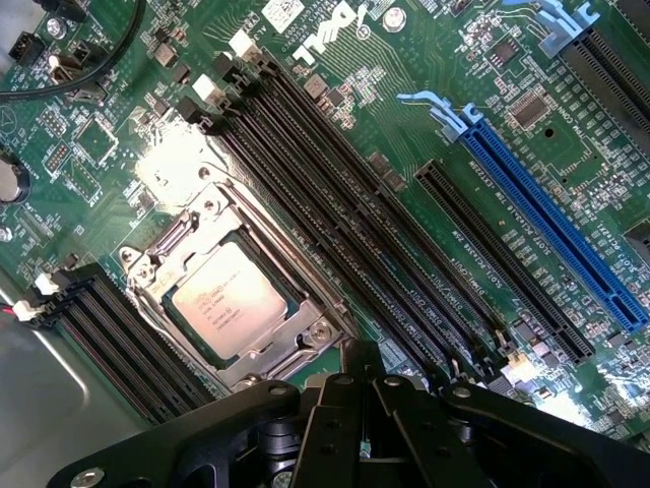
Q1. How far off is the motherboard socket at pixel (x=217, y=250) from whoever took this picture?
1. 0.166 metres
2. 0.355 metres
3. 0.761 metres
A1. 1. 0.166 metres

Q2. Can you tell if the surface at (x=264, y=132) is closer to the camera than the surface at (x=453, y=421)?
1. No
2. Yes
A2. 1. No

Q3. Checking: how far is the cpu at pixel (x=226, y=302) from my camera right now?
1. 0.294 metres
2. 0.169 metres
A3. 2. 0.169 metres

